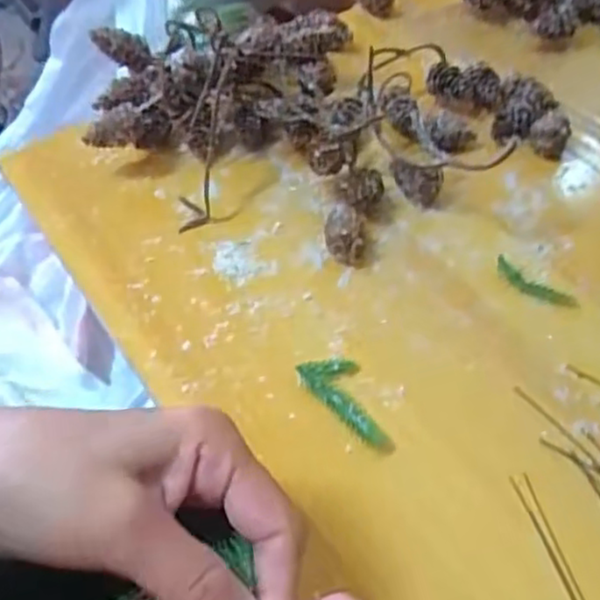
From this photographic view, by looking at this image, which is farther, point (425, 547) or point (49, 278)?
point (49, 278)

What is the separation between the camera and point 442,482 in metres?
0.31

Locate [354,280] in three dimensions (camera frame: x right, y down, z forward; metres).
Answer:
(0.030, -0.011, 0.380)

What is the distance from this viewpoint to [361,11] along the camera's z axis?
541 mm

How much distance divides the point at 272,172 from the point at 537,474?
241 millimetres

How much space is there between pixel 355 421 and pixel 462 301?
94mm

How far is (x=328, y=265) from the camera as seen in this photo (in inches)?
15.28

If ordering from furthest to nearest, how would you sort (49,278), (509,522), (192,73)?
(49,278) > (192,73) > (509,522)

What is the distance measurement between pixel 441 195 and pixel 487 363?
0.386 ft

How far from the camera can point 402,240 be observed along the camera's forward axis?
1.297 feet

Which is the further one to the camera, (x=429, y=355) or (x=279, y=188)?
(x=279, y=188)

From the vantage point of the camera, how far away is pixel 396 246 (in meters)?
0.39

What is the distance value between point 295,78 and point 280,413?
0.21 meters

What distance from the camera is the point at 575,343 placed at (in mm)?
346

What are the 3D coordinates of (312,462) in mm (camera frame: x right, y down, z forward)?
(6, 75, 318)

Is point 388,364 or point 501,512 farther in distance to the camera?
point 388,364

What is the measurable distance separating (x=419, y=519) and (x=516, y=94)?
28.6cm

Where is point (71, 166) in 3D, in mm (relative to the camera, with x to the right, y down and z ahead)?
(-147, -86, 445)

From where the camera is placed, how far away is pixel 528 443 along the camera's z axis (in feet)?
1.03

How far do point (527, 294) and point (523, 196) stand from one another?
7.7cm

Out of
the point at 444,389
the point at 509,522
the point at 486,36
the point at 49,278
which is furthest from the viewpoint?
the point at 49,278

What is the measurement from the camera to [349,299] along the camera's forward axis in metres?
0.37

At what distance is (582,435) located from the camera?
0.32 meters
